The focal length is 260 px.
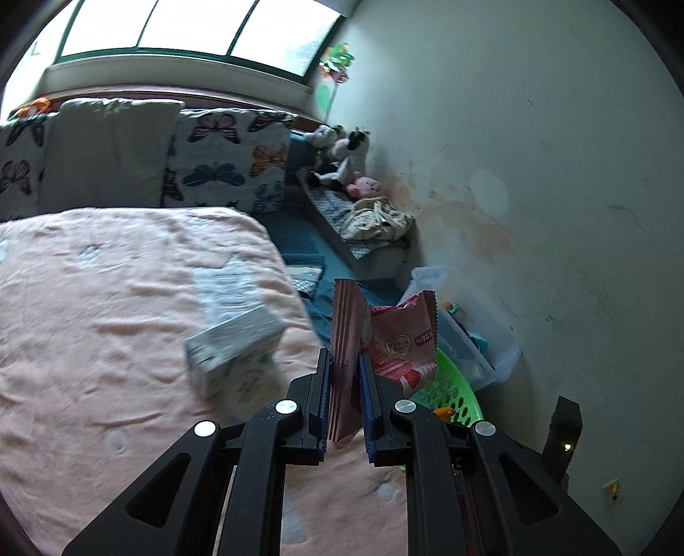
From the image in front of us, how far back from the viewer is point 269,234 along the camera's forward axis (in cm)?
105.4

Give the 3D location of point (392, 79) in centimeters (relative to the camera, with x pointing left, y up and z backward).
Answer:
(-27.6, 112.7, -104.7)

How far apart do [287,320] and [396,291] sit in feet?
2.815

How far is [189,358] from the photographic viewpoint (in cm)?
20.7

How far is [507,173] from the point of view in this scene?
76.1 cm

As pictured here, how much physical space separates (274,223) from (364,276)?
46.5cm

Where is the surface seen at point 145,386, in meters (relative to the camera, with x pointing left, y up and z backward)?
(0.205, -0.100, -0.208)

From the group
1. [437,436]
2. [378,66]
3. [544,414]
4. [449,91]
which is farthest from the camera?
[378,66]

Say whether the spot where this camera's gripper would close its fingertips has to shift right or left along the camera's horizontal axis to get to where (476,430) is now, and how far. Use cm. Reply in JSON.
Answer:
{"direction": "right", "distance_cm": 4.1}

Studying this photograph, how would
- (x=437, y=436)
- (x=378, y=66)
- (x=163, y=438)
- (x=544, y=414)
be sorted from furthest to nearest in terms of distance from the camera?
1. (x=378, y=66)
2. (x=544, y=414)
3. (x=163, y=438)
4. (x=437, y=436)

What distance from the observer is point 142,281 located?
0.289m

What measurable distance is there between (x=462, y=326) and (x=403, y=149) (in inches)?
33.38

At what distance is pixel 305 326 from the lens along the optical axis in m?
0.379

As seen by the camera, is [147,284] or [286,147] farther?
[286,147]

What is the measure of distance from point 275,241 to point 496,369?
37.97 inches

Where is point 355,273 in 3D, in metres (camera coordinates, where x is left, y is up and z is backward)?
(-0.061, 0.073, -1.096)

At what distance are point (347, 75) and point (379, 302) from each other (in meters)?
1.200

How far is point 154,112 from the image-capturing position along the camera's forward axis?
622 mm

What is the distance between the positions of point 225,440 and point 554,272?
99.6 centimetres

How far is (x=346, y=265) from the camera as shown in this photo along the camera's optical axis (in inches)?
44.27

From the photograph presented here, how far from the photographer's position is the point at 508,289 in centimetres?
82.8

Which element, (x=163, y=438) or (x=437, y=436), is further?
(x=163, y=438)

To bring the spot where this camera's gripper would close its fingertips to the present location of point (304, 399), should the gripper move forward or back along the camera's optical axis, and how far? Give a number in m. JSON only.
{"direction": "back", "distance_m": 0.044}

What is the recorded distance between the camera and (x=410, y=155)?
42.42 inches

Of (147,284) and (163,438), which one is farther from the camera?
(147,284)

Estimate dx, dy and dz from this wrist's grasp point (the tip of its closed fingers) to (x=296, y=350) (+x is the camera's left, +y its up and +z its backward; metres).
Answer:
(0.059, -0.044, -0.208)

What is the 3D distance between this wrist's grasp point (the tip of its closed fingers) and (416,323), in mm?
71
